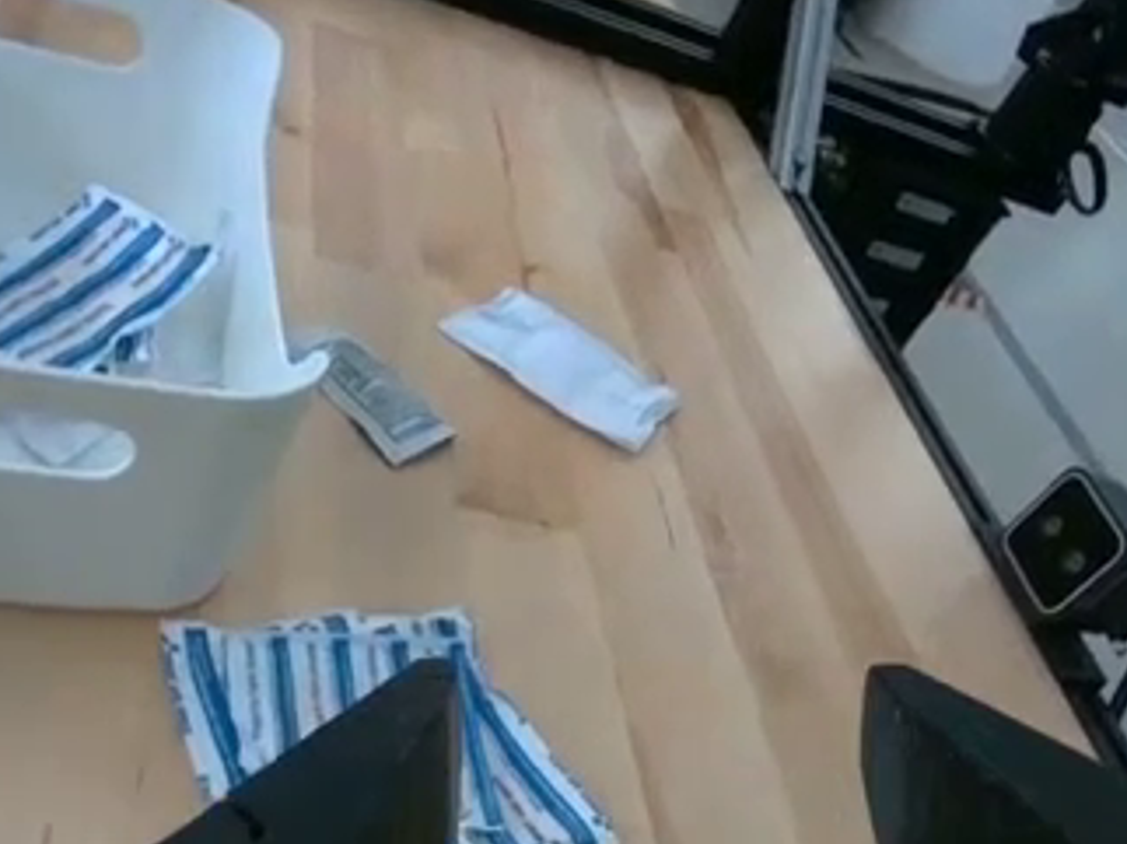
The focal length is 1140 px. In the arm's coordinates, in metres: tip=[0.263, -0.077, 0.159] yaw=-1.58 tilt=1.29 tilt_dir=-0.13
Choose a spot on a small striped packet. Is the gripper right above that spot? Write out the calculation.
Small striped packet: at (264, 681)
Spot straight below the gripper: below the picture
Error right in the picture ≈ -0.032 m
Error up in the picture ≈ 0.124 m
Picture right, in the arm's axes = (cos(yaw), sin(yaw)) = (cos(-1.58), sin(-1.58)) = (-0.009, -1.000)
Picture up, in the arm's axes = (-sin(yaw), cos(yaw)) = (1.000, -0.009)
Move = error right × picture right + error up × picture up = -0.032 × (-0.009, -1.000) + 0.124 × (1.000, -0.009) = (0.124, 0.031) m
New position = tip + move = (0.263, -0.077) + (0.124, 0.031) = (0.387, -0.046) m
Length of the move = √(0.124² + 0.031²) = 0.128 m
Lined up (within 0.02 m)? 0.128 ≥ 0.02, so no
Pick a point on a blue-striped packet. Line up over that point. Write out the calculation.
Blue-striped packet: at (85, 285)
Spot straight below the gripper: below the picture
Error right in the picture ≈ -0.116 m
Error up in the picture ≈ 0.234 m
Picture right, in the arm's axes = (cos(yaw), sin(yaw)) = (cos(-1.58), sin(-1.58)) = (-0.009, -1.000)
Picture up, in the arm's axes = (-sin(yaw), cos(yaw)) = (1.000, -0.009)
Move = error right × picture right + error up × picture up = -0.116 × (-0.009, -1.000) + 0.234 × (1.000, -0.009) = (0.235, 0.114) m
New position = tip + move = (0.263, -0.077) + (0.235, 0.114) = (0.498, 0.037) m
Length of the move = √(0.235² + 0.114²) = 0.261 m
Lined up before the move (within 0.02 m)? 0.261 ≥ 0.02, so no
